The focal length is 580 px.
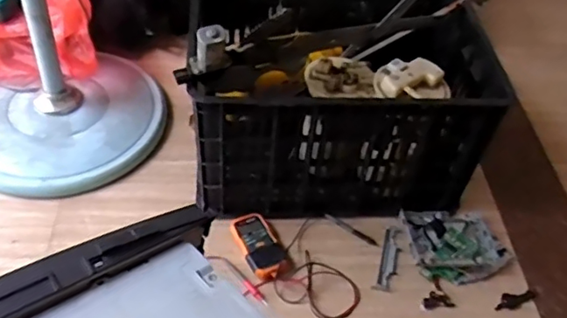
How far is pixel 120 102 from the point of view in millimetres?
1138

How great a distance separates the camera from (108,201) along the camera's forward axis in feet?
3.43

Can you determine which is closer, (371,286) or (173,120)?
(371,286)

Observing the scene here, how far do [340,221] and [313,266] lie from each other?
111mm

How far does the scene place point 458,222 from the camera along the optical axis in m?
1.07

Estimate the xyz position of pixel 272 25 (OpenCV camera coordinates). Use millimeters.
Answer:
(-15, -188, 816)

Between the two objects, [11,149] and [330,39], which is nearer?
[330,39]

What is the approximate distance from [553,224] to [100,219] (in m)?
0.85

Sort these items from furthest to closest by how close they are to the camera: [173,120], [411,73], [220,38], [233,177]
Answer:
[173,120] → [233,177] → [411,73] → [220,38]

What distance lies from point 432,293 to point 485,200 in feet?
0.81

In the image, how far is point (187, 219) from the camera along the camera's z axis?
0.959 ft

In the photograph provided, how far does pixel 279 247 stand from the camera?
38.72 inches

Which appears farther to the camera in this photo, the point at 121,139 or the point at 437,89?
the point at 121,139

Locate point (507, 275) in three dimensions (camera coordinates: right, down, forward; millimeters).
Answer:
(396, 206, 1022)

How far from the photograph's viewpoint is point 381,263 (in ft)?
3.29

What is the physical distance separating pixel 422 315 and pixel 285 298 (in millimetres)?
224

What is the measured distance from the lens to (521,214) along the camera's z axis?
110.8 cm

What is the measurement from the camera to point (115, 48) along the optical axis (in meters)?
1.29

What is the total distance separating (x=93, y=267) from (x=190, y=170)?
812 millimetres

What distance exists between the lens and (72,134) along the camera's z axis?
108.0 cm

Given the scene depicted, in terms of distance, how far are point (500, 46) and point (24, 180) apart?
1338 millimetres

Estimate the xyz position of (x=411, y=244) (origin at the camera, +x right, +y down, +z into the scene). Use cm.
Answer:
(22.4, 14.9, 101.3)

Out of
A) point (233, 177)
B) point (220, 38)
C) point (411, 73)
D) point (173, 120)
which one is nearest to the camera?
point (220, 38)
